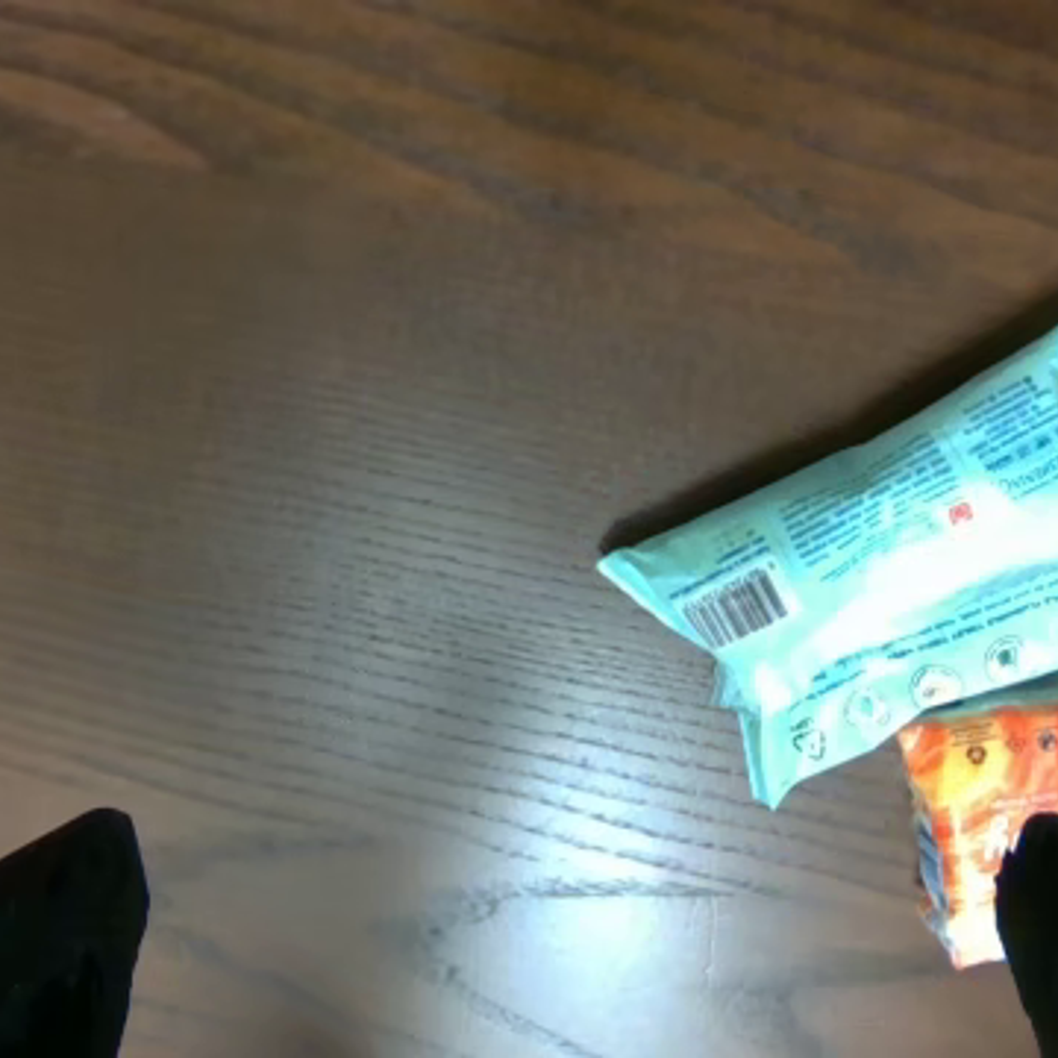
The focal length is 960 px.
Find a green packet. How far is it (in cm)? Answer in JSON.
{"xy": [938, 568], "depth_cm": 22.9}
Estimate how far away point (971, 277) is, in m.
0.234
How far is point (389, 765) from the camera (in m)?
0.279
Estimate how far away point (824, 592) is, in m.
0.233
